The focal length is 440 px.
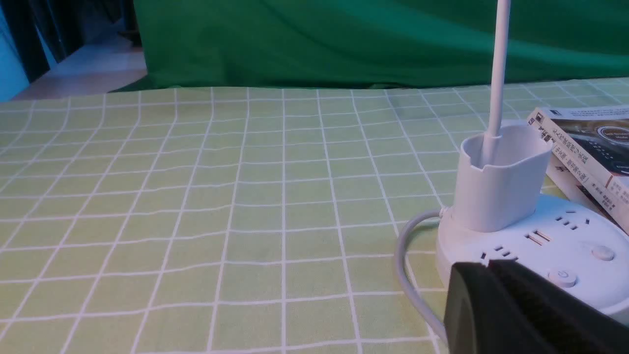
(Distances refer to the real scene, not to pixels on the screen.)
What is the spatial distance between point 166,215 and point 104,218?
5.6 centimetres

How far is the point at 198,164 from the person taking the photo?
483 mm

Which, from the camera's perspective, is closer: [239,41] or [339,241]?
[339,241]

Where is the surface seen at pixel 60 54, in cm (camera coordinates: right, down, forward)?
(-63.3, -31.7, 110.2)

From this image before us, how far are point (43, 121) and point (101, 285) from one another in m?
0.35

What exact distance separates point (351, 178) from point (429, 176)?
0.08 m

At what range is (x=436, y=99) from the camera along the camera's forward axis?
602mm

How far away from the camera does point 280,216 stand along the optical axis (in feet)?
1.32

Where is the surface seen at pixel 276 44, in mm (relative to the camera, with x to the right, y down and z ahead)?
(-56, -195, 629)

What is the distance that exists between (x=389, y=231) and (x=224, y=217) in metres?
0.15

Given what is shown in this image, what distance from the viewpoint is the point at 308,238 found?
14.72 inches

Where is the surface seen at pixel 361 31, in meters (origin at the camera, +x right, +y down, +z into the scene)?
(0.062, -0.206, 0.608)

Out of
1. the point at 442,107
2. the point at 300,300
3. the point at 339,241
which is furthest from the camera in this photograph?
the point at 442,107

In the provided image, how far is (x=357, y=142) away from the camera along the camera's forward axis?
1.681ft

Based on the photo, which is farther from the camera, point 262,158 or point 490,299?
point 262,158

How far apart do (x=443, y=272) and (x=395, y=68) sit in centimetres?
38.5

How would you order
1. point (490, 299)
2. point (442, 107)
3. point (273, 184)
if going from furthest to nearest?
point (442, 107), point (273, 184), point (490, 299)

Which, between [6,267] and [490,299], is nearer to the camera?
[490,299]

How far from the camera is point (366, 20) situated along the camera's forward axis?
60.0 cm

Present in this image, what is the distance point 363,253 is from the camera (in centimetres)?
35.5

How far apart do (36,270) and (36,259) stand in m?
0.01

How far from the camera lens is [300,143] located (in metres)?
0.52

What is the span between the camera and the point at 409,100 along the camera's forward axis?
0.60 meters
